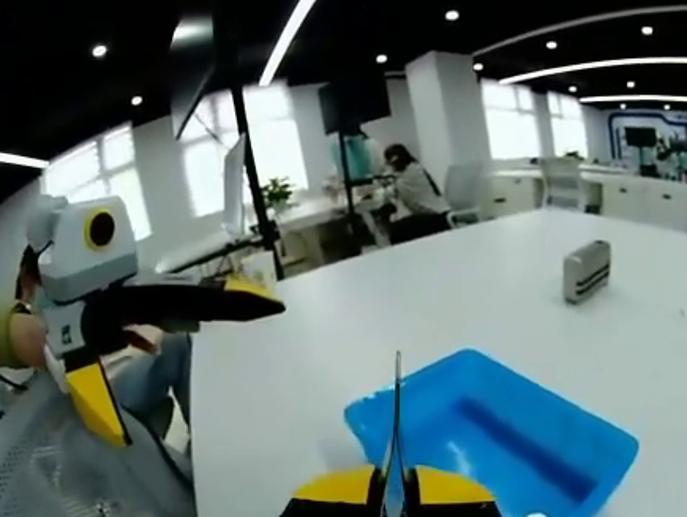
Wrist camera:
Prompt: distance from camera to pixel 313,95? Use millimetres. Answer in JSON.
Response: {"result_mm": 4345}

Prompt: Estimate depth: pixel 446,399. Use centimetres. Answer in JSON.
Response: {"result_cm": 24.7}

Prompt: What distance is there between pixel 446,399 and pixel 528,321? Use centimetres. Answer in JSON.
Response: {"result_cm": 19.3}

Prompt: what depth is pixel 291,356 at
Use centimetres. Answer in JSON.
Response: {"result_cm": 41.6}

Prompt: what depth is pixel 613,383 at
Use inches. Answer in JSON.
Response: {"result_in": 8.6}

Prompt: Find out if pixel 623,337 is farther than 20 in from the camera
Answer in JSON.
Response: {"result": false}

